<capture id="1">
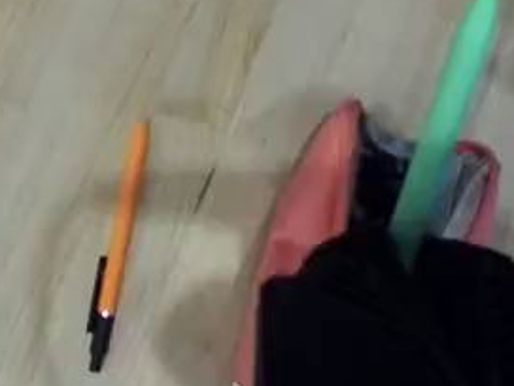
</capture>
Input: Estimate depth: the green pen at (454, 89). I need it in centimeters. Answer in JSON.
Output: {"value_cm": 19.3}
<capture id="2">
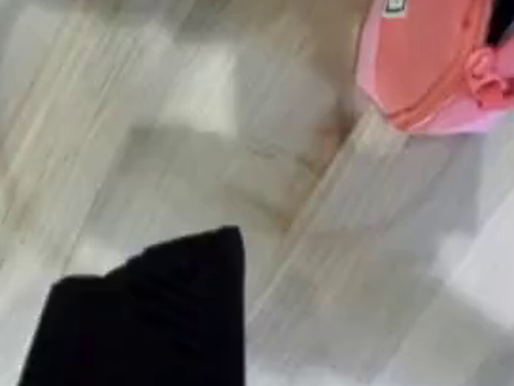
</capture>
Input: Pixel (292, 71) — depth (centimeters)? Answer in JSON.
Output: {"value_cm": 36.3}
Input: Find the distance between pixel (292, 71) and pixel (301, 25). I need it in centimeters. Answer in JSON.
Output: {"value_cm": 2.4}
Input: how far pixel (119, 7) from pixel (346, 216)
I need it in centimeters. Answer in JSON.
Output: {"value_cm": 16.4}
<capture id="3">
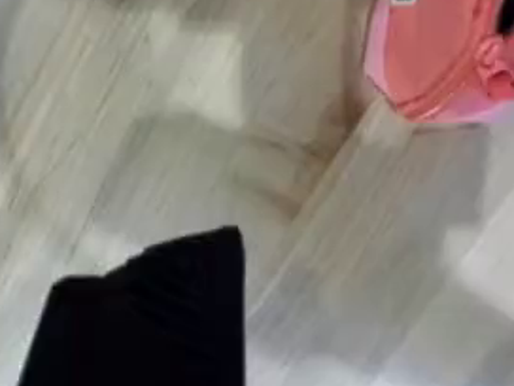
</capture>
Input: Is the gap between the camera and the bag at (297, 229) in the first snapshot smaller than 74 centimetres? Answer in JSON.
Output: {"value": true}
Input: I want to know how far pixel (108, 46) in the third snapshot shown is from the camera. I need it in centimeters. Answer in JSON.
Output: {"value_cm": 35.6}
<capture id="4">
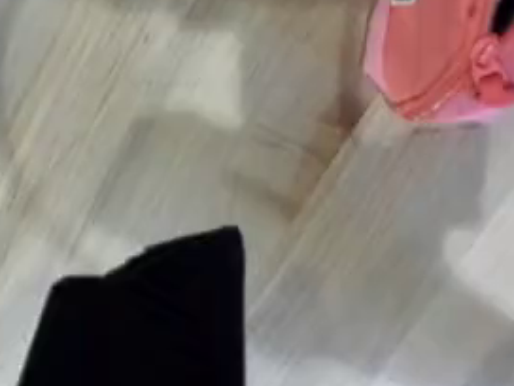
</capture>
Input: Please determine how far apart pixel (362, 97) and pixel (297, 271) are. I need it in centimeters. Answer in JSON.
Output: {"value_cm": 10.1}
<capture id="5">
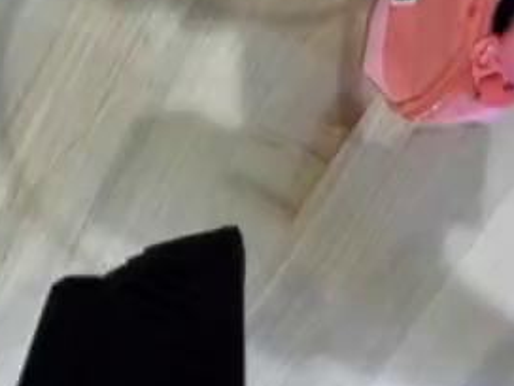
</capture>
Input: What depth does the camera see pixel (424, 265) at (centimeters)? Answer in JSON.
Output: {"value_cm": 38.5}
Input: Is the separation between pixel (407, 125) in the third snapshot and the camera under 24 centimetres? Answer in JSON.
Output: {"value": false}
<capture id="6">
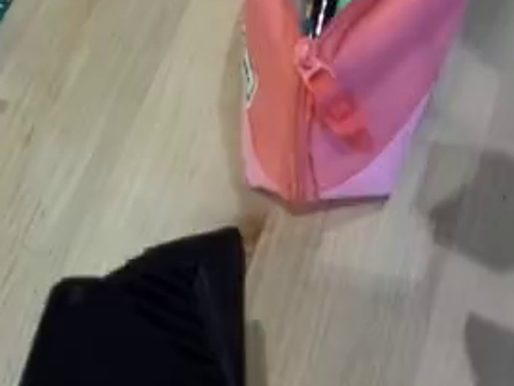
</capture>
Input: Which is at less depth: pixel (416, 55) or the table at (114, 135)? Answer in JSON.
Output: {"value": "pixel (416, 55)"}
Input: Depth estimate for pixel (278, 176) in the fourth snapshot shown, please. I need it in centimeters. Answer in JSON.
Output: {"value_cm": 37.3}
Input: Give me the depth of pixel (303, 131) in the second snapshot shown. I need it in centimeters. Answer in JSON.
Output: {"value_cm": 36.9}
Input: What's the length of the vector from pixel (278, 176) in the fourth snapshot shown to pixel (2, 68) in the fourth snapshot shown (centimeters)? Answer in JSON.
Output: {"value_cm": 15.6}
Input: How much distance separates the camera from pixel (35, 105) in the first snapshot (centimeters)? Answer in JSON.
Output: {"value_cm": 41.2}
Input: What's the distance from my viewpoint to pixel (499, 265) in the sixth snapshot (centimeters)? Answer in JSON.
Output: {"value_cm": 33.6}
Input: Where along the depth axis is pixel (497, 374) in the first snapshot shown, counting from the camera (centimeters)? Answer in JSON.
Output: {"value_cm": 13.8}
